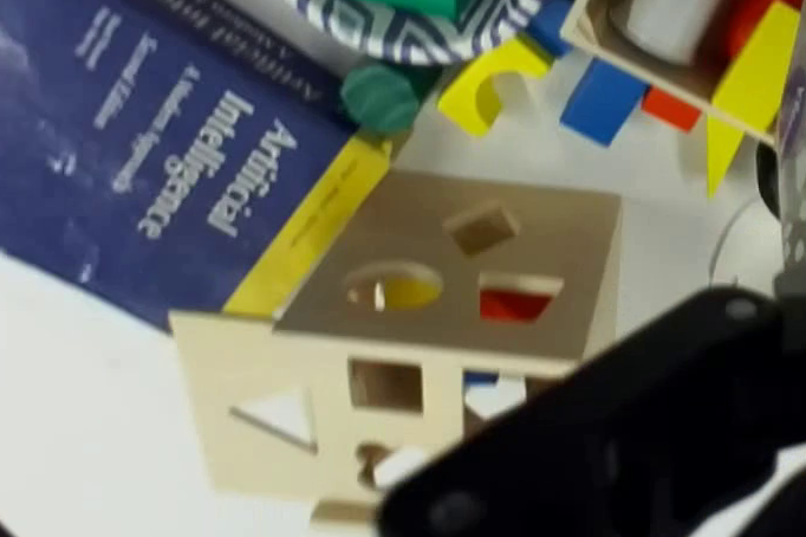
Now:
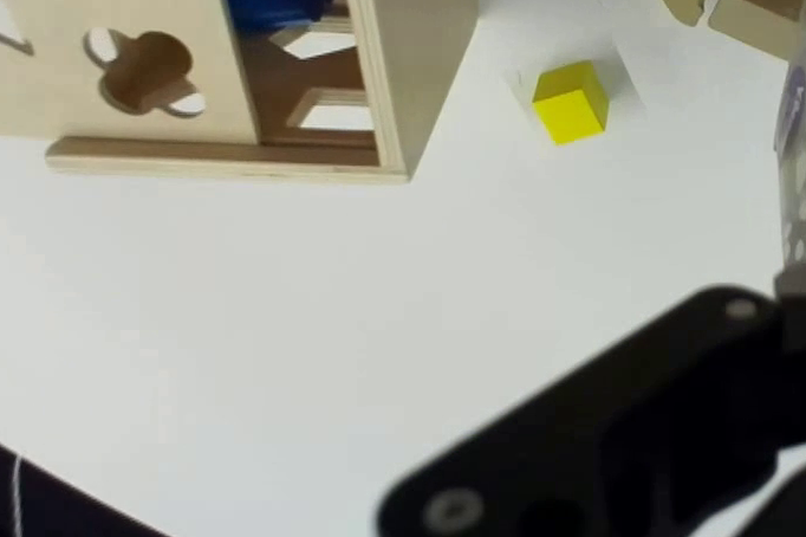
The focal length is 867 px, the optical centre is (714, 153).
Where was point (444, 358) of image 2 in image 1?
out of view
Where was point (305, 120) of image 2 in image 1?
hidden
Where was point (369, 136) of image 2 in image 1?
hidden
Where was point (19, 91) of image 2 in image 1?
[299, 474]
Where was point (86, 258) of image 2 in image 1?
[256, 510]
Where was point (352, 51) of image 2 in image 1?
hidden
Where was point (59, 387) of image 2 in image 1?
out of view
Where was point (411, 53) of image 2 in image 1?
hidden
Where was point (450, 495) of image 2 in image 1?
on the gripper
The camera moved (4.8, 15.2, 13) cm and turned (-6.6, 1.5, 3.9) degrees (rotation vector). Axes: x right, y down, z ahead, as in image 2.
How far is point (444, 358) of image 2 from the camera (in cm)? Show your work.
In image 1: out of view, so can't triangulate
Estimated depth ~ 61.0 cm
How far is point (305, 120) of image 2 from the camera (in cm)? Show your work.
In image 1: hidden, so can't triangulate
Estimated depth ~ 37.8 cm
